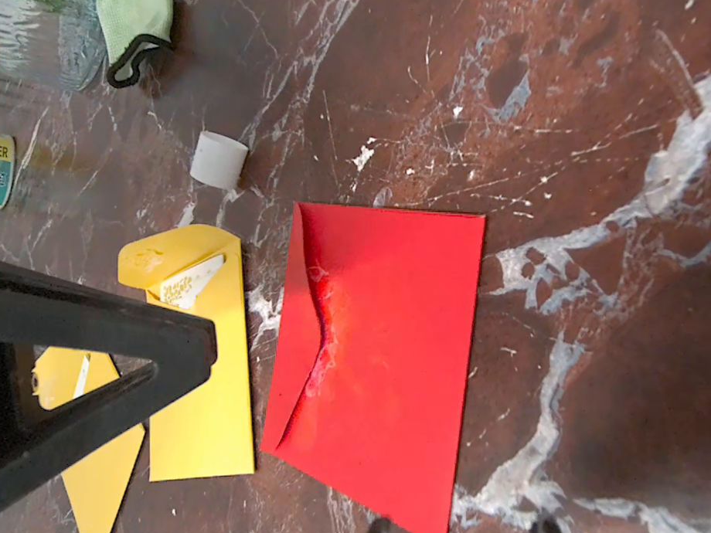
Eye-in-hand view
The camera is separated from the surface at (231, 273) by 11.7 inches.
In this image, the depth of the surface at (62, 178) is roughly 20.8 inches.
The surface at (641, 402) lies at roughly 5.4 inches from the camera.
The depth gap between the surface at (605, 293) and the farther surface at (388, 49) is 3.1 inches.
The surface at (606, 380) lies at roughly 5.7 inches from the camera.
